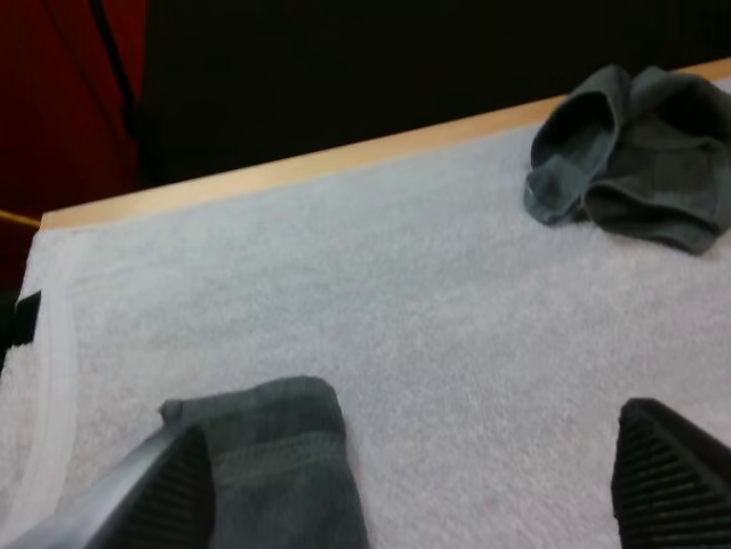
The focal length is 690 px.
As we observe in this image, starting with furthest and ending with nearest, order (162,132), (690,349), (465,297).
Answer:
(162,132) > (465,297) > (690,349)

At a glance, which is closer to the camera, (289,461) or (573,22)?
(289,461)

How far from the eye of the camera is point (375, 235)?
2.174 feet

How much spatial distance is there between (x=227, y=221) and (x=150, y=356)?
0.186 meters

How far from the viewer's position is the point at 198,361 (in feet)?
1.843

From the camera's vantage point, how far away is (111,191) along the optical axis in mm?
1214

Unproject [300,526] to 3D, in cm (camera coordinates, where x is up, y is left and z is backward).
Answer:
(-14.0, 4.7, -41.0)

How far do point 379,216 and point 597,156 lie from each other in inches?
8.34

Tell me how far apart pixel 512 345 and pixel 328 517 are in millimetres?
200

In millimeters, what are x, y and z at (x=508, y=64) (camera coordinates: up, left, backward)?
(330, -190, -1036)

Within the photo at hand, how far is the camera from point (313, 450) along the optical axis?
45.2cm

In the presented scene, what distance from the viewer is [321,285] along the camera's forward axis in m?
0.616

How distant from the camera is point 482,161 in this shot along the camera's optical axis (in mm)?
734

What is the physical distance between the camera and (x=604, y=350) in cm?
51.8

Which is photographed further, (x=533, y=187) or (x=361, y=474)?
(x=533, y=187)

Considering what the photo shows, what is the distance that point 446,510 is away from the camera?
433mm

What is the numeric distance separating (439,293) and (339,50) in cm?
70.6
